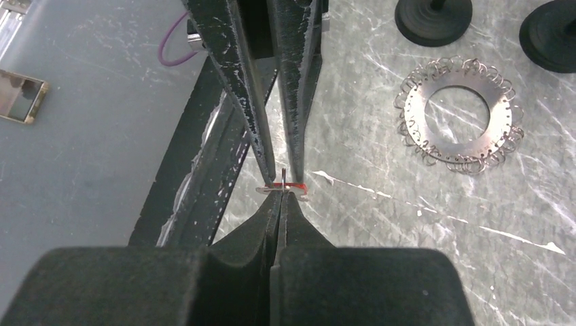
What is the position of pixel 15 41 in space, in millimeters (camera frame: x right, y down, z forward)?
(-511, -221, 539)

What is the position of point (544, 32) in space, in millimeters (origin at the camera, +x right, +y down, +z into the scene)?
(351, -180, 408)

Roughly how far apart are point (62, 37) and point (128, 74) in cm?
16.4

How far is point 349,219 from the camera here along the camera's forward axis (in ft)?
1.317

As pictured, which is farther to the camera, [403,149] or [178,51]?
[178,51]

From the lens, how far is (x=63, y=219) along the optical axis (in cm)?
44.9

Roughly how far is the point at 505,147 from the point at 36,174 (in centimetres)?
70.8

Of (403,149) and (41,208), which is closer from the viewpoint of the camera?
(403,149)

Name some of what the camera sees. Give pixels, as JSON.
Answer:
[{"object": "black stand bases", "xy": [433, 12]}, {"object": "keyring", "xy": [460, 121]}]

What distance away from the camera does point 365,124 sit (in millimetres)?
427

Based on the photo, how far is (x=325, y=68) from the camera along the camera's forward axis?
45.4 cm

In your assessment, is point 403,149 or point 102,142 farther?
point 102,142

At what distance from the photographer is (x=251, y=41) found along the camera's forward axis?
6.31 inches

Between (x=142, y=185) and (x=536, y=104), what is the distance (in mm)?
578

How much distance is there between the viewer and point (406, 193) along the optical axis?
0.400m

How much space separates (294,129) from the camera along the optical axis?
5.06 inches

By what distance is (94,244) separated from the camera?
0.434 meters

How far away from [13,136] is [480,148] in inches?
28.87
